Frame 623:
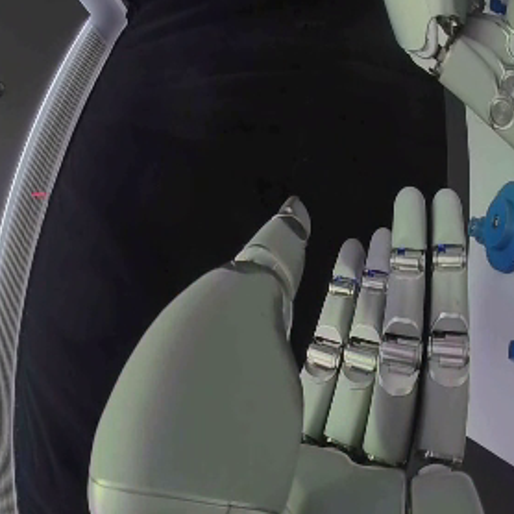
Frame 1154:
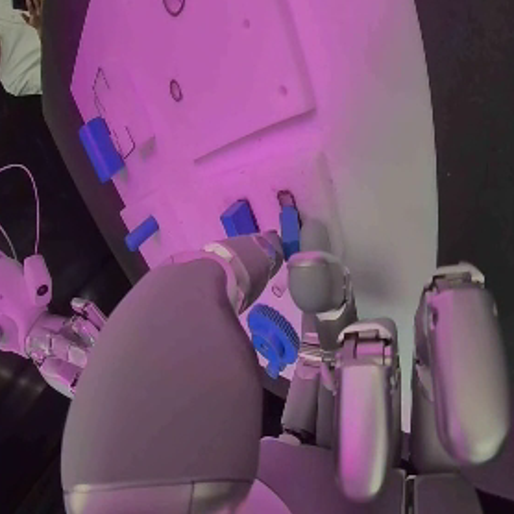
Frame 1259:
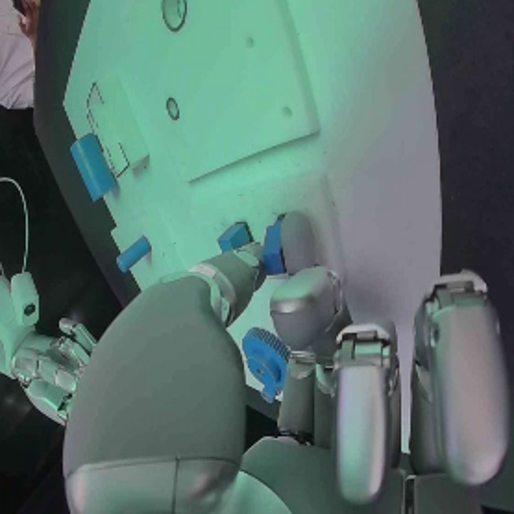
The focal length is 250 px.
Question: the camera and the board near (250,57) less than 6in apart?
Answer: yes

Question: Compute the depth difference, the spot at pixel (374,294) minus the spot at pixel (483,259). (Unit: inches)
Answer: 1.8in

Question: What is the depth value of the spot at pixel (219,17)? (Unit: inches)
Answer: 4.2in

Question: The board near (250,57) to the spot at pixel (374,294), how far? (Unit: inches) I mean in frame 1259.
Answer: 4.7in

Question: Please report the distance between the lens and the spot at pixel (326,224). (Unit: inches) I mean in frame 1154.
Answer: 5.4in

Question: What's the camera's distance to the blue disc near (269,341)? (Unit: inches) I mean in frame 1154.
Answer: 9.1in

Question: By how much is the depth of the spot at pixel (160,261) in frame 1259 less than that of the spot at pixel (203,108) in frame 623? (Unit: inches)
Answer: 19.4in

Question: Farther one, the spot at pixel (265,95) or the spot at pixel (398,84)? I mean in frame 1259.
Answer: the spot at pixel (265,95)

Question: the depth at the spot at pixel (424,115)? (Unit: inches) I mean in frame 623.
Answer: 22.2in

